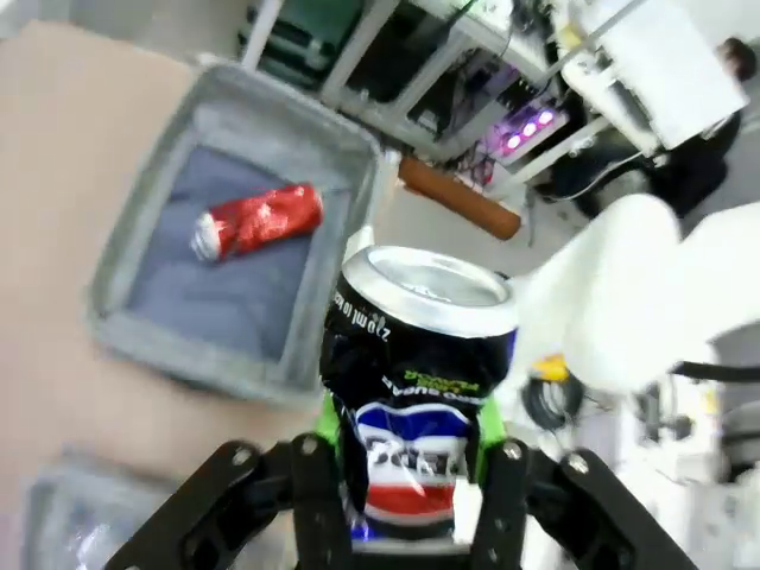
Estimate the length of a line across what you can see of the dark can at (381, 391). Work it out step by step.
Actual size ≈ 4.5 cm
Opposite edges: (321, 377), (480, 416)
Apparent size = sqrt((480 - 321)^2 + (416 - 377)^2) = 164 px
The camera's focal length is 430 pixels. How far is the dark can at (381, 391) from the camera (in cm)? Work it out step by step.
Distance from the camera = focal length * actual size / apparent size = 430 * 4.5 / 164 = 11.8 cm
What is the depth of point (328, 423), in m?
0.12
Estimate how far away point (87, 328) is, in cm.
31.3
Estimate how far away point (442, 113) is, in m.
1.59
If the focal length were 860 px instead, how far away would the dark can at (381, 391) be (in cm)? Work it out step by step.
Distance from the camera = focal length * actual size / apparent size = 860 * 4.5 / 164 = 23.6 cm
